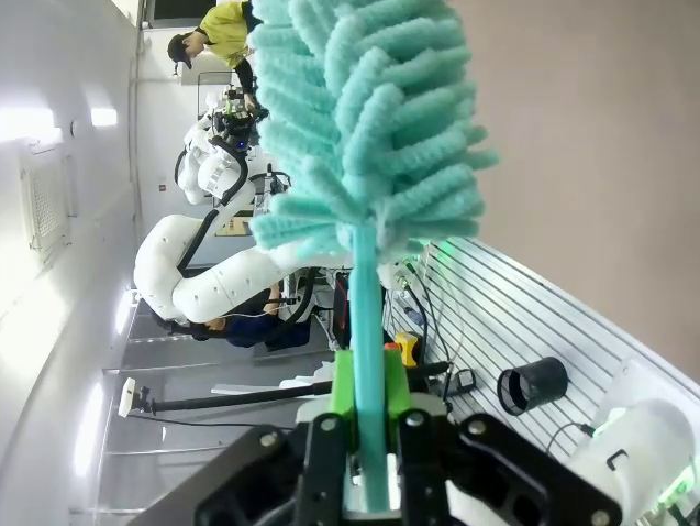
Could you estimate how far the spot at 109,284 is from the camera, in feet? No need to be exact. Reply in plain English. The camera is 12 ft from the spot at 109,284.
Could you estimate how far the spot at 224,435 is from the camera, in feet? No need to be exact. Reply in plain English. 10 ft or so.
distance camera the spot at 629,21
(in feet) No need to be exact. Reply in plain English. The spot at 629,21 sits about 1 ft away.
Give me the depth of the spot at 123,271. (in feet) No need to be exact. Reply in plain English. The camera is 14 ft from the spot at 123,271.
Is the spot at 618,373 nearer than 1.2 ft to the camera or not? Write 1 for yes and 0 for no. 0
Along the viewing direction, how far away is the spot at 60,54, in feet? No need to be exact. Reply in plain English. It's about 7 ft away.
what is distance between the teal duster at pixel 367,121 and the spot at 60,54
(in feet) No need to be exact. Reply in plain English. I get 12 ft.
